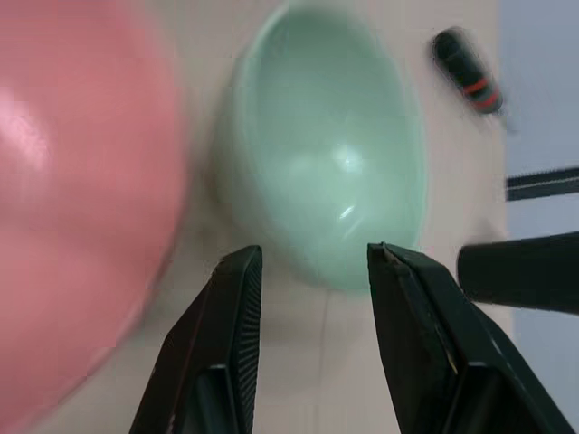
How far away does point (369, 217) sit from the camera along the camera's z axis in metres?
0.213

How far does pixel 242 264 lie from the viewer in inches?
3.04

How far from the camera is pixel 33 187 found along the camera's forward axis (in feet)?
0.382

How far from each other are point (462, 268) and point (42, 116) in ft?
1.265

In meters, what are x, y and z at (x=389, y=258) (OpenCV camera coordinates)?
(0.025, 0.010, 0.086)

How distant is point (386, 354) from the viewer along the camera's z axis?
0.081 metres

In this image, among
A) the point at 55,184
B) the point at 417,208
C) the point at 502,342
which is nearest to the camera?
the point at 502,342

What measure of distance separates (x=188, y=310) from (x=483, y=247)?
0.385 m

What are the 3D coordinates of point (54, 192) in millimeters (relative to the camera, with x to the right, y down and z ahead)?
(-77, -8, 120)

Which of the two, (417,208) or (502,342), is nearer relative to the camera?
(502,342)

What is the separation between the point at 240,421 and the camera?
6.5 centimetres

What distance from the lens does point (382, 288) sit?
85 millimetres

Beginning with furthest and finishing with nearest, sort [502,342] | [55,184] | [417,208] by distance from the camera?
[417,208]
[55,184]
[502,342]

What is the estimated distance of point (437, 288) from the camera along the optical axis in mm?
68

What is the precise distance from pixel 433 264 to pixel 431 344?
2.3cm

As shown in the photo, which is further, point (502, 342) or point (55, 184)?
point (55, 184)

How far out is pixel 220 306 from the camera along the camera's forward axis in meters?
0.069

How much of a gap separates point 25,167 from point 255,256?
0.085 m

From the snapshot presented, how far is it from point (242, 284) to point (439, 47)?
1.218ft

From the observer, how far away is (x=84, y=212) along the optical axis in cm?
12.4

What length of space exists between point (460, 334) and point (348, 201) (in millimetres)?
158

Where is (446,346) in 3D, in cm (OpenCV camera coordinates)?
(2.7, 2.2, 5.9)
